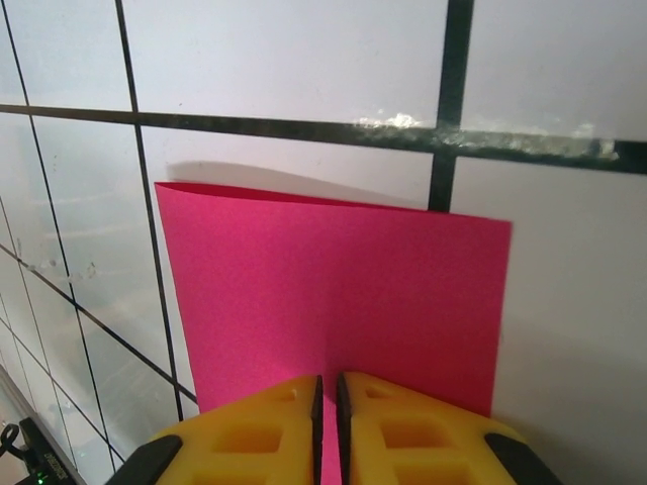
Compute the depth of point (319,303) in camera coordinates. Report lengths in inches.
3.5 in
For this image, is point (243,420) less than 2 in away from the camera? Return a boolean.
false
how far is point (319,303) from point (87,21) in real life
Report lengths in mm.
118 mm
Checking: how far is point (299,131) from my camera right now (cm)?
8.2 cm
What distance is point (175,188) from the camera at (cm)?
11.0 cm
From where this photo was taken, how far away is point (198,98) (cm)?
10.0 cm
